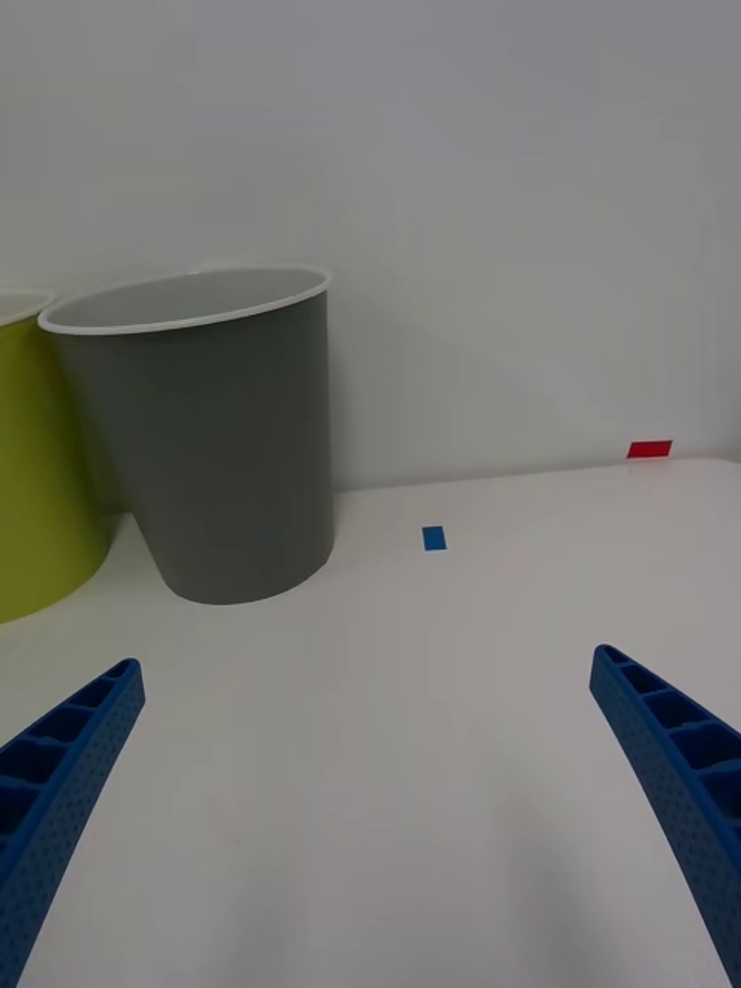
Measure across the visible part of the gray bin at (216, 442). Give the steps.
True span ≈ 28.3 cm
Edge pixels: (180, 275), (217, 603)
Apparent span = √((217 - 180)² + (603 - 275)²) = 330 px
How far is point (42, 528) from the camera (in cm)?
48.4
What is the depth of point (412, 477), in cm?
63.9
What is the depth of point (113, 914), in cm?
28.8
